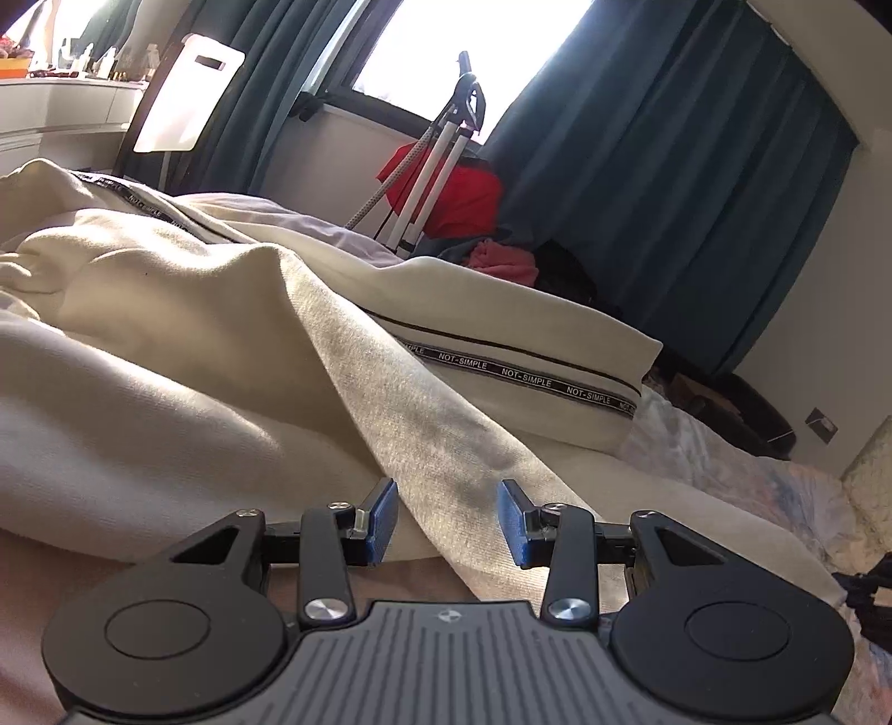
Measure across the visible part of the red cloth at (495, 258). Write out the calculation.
True size ~ 25.5 cm
Edge pixels: (471, 252), (538, 271)
Apparent size = sqrt((538 - 471)**2 + (271 - 252)**2) = 70 px
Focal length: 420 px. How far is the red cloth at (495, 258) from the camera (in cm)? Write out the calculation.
Depth = focal length * true size / apparent size = 420 * 25.5 / 70 = 153.0 cm
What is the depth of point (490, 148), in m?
1.389
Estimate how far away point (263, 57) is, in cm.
111.9
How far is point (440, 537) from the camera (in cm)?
18.7
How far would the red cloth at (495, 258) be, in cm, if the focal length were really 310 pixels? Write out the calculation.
Depth = focal length * true size / apparent size = 310 * 25.5 / 70 = 112.9 cm
